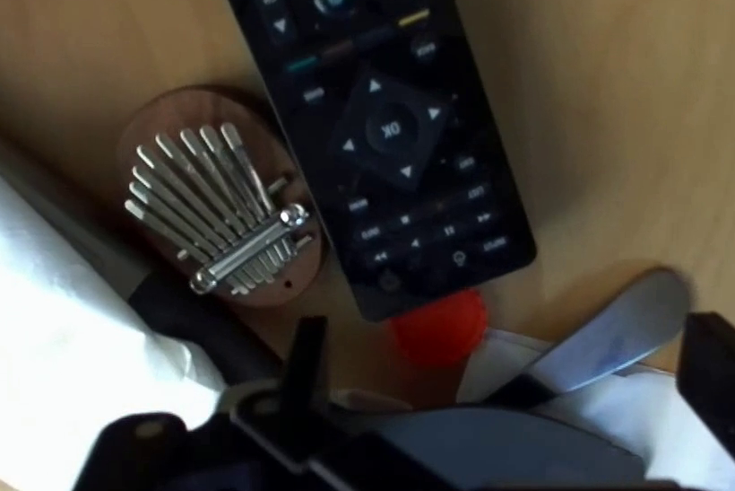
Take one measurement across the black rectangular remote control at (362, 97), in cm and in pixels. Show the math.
Actual size ≈ 5.4 cm
Edge pixels: (283, 130), (470, 53)
Size in pixels = √((470 - 283)² + (130 - 53)²) = 202 px
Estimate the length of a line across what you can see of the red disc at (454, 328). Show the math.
Actual size ≈ 3.0 cm
Edge pixels: (401, 350), (487, 316)
Size in pixels = √((487 - 401)² + (350 - 316)²) = 92 px
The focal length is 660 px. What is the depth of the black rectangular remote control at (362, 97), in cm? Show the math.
Distance from the camera = focal length · actual size / size in pixels = 660 · 5.4 / 202 = 17.6 cm
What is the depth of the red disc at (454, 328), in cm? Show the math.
Distance from the camera = focal length · actual size / size in pixels = 660 · 3.0 / 92 = 21.5 cm
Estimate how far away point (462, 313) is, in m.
0.214
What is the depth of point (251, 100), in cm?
19.1
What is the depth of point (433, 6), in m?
0.170
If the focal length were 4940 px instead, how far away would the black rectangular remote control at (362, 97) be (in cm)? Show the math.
Distance from the camera = focal length · actual size / size in pixels = 4940 · 5.4 / 202 = 132.1 cm
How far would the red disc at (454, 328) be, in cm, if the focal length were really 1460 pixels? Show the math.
Distance from the camera = focal length · actual size / size in pixels = 1460 · 3.0 / 92 = 47.6 cm
